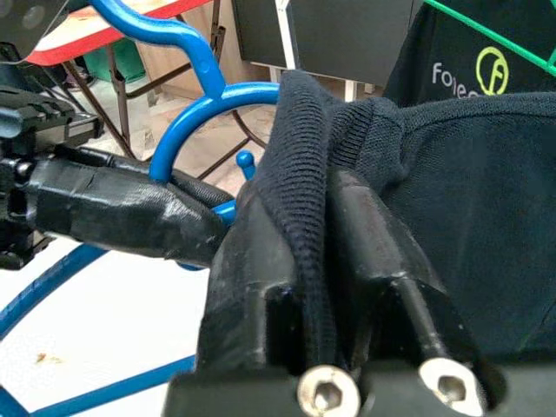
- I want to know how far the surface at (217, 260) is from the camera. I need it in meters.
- 0.066 meters
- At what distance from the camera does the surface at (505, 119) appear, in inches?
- 4.0 inches
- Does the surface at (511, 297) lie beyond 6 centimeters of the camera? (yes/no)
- Yes
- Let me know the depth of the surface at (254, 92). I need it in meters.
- 0.105 meters
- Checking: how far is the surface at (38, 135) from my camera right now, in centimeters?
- 12.4 centimeters
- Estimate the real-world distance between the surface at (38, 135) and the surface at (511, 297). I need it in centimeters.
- 17.1 centimeters
